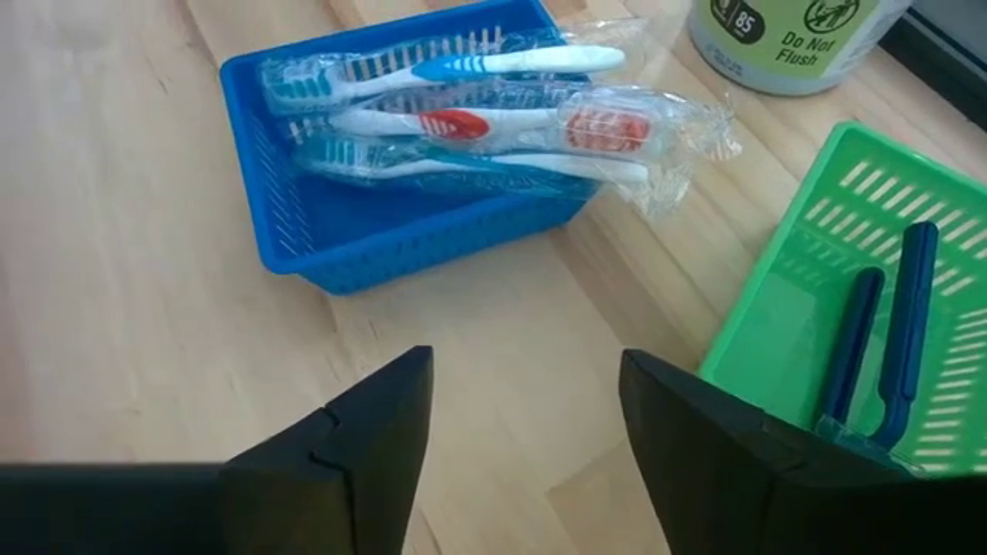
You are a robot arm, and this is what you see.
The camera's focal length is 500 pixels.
Sliding the toothbrush seen at (x=306, y=85) over to the blue basket seen at (x=320, y=218) would move it in the image in this vertical direction: down.
Best lateral move for the gripper to clear the toothbrush seen at (x=306, y=85): right.
The correct sideways move for the gripper to line up with the blue basket seen at (x=320, y=218) is to the left.
